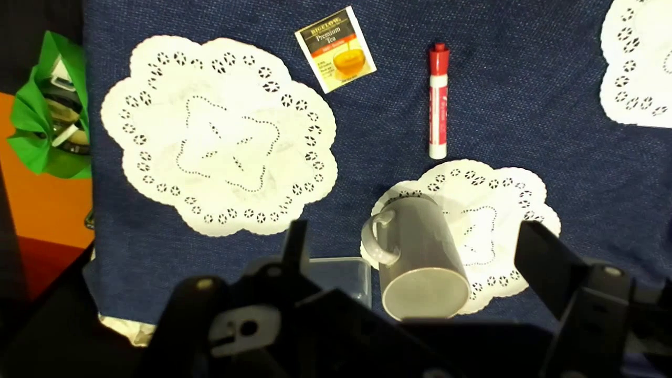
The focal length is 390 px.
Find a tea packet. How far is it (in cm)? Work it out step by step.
Location: (339, 49)
Opposite edges: (309, 62), (364, 37)
Apparent span = sqrt((364 - 309)**2 + (62 - 37)**2) = 60 px
Physical span ~ 5.5 cm
Distance from the camera = focal length * physical span / apparent span = 390 * 5.5 / 60 = 35.8 cm
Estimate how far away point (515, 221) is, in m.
0.484
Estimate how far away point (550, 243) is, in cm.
13.6
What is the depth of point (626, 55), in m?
0.368
